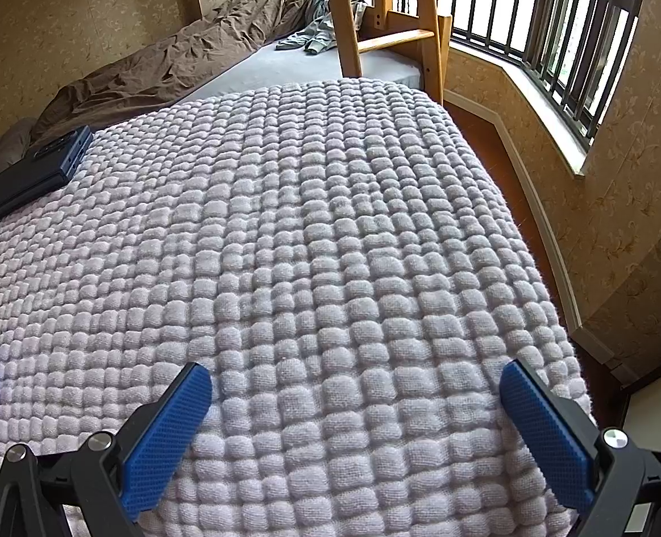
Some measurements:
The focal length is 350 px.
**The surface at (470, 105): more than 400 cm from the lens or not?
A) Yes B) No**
B) No

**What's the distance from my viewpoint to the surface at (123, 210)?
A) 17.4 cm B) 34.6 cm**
A) 17.4 cm

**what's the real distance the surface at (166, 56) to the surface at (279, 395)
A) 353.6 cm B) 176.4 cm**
B) 176.4 cm

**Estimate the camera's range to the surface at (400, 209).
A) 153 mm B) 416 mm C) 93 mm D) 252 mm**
A) 153 mm

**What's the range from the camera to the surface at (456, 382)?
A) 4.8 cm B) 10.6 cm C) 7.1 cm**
B) 10.6 cm

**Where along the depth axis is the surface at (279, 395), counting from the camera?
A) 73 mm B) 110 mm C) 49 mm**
B) 110 mm

